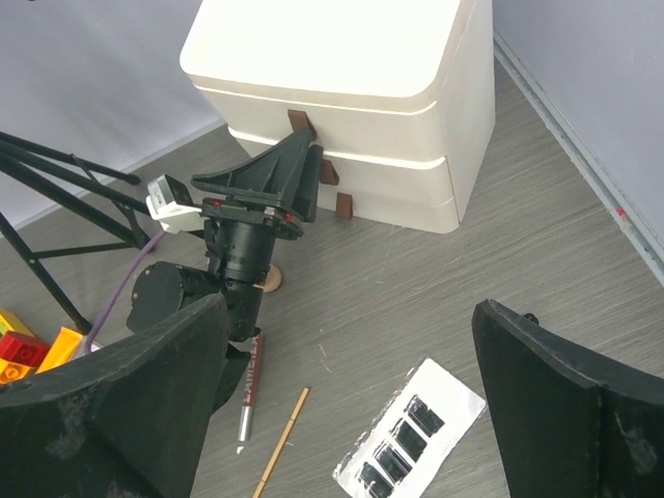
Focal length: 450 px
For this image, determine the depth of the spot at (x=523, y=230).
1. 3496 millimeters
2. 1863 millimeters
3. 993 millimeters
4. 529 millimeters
4
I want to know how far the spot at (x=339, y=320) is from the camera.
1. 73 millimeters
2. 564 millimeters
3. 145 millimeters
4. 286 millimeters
2
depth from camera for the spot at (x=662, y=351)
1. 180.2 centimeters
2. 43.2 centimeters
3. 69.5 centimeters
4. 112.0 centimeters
2
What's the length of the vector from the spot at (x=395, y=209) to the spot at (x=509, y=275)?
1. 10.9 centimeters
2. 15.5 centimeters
2
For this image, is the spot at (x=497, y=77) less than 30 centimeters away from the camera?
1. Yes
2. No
2
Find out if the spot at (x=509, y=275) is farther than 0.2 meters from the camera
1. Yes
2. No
1
